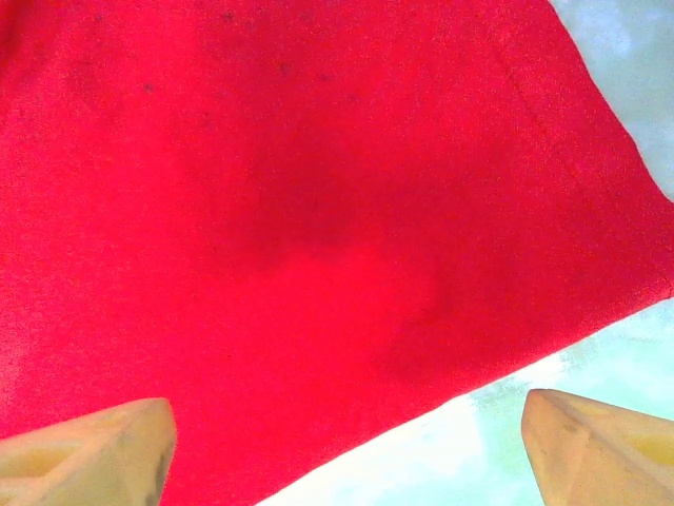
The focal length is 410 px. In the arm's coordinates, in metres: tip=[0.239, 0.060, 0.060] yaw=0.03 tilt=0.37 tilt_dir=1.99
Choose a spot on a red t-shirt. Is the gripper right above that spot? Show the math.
Red t-shirt: pixel (316, 211)
Going straight down, the gripper lands at: (366, 348)
Offset right in the image ≈ -0.016 m
Offset up in the image ≈ 0.047 m
Image right, in the arm's axes = (cos(yaw), sin(yaw)) = (cos(0.03), sin(0.03)) = (1.000, 0.030)
Image up, in the arm's axes = (-sin(yaw), cos(yaw)) = (-0.030, 1.000)
Move = offset right * image right + offset up * image up = -0.016 * (1.000, 0.030) + 0.047 * (-0.030, 1.000) = (-0.017, 0.047) m
New position = tip + move = (0.239, 0.060) + (-0.017, 0.047) = (0.222, 0.107) m
Length of the move = sqrt((-0.017)^2 + 0.047^2) = 0.050 m
Lined up (within 0.02 m)? 0.050 >= 0.02, so no
